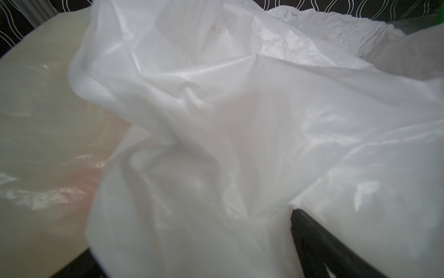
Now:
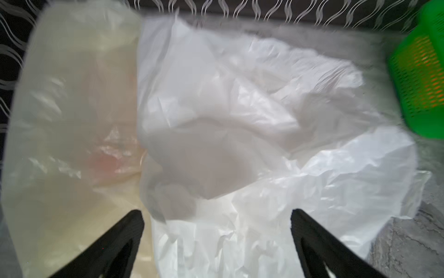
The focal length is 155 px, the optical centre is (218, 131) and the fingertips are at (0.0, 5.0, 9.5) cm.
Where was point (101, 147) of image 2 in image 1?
[80, 157]
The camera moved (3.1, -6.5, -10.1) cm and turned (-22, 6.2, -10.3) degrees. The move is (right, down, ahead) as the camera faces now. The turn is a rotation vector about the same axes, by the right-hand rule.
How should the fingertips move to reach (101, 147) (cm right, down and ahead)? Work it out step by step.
Match in image 1: (80, 157)
Lens distortion: small
Corrected for the turn = (80, 157) rotated by (22, -6.2, 10.3) degrees = (42, 65)
Disparity in y = 65 - 147 = -82 px
Pixels from centre = 65 - 131 = -66 px
Depth = (focal length * move down - pixels from centre * move ahead) / disparity = (155 * (-6.5) - (-66) * (-10.1)) / (-82) = (-1007.5 - 666.6) / (-82) = -1674.1 / (-82) = 20.4 cm
Right of the camera = (x - centre x) * depth / focal length = (101 - 218) * 20.4 / 155 = -15.4 cm
Down from the camera = (y - centre y) * depth / focal length = (147 - 131) * 20.4 / 155 = 2.1 cm
From the fingertips = (right, down, depth) - fingertips = (-15.4, 2.1, 20.4) - (0.0, 5.0, 9.5) = (-15.4, -2.9, 10.9) cm
If I closed now, would that point be between the fingertips? no
